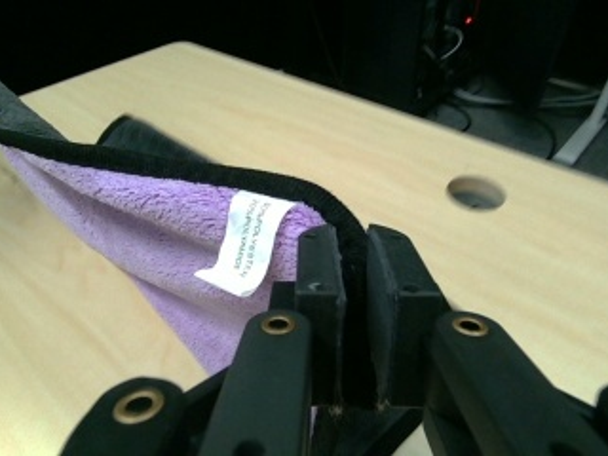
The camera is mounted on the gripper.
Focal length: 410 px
> How much distance separates the camera from the white label seen at (x=246, y=240) (inches)? Number only.
4.6
> Is pixel (x=314, y=73) more than 40 in from where the picture was taken?
yes
> Is pixel (x=574, y=101) farther from the camera than pixel (x=424, y=63)?
yes
> Which of these two is further from the camera: pixel (x=185, y=143), pixel (x=63, y=149)?
pixel (x=185, y=143)
